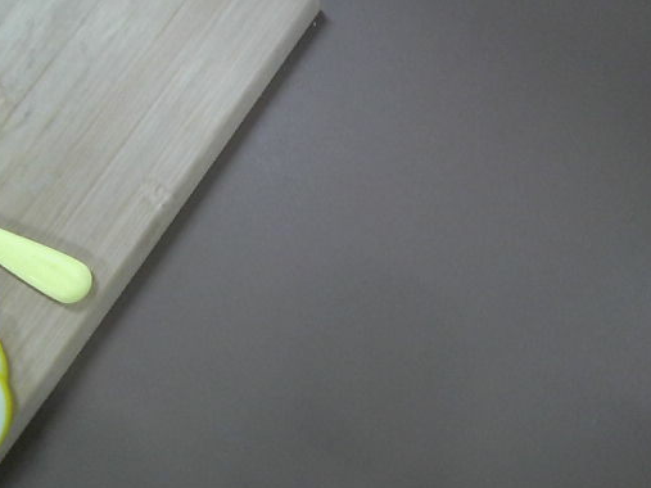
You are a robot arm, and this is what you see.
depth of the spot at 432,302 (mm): 299
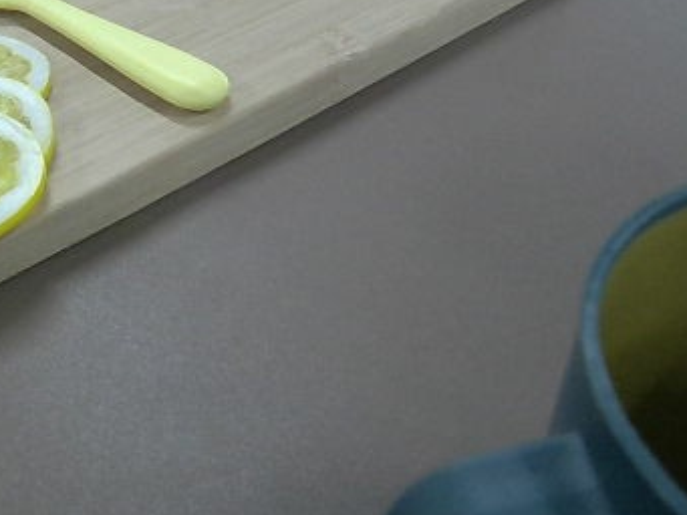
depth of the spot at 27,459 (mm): 216
